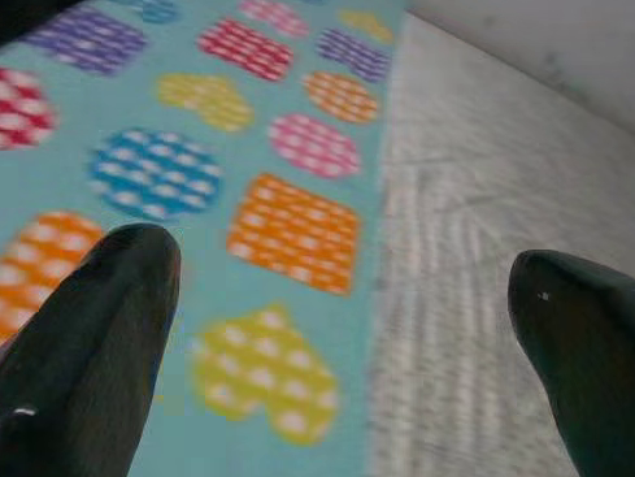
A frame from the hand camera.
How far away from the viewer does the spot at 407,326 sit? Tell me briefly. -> About 54.5 centimeters.
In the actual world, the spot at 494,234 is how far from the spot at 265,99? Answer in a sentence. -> The distance is about 36.7 centimeters.
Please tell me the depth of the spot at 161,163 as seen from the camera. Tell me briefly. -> 55.1 centimeters, roughly.
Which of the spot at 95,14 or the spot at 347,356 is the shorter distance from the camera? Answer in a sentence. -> The spot at 347,356 is the nearer one.
